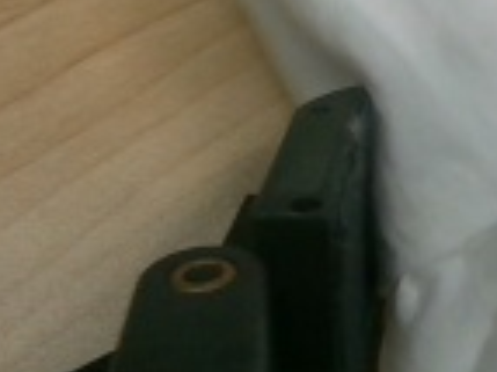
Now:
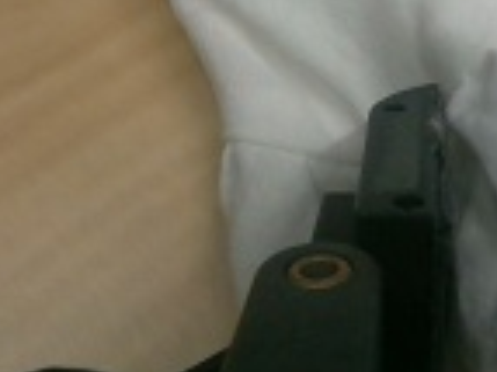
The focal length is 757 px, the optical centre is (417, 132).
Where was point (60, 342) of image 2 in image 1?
hidden
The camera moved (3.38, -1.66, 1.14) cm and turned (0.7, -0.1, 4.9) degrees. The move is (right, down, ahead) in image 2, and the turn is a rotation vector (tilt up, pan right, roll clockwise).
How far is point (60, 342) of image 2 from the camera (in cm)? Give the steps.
Match in image 1: hidden, so can't triangulate
Depth: about 10.1 cm
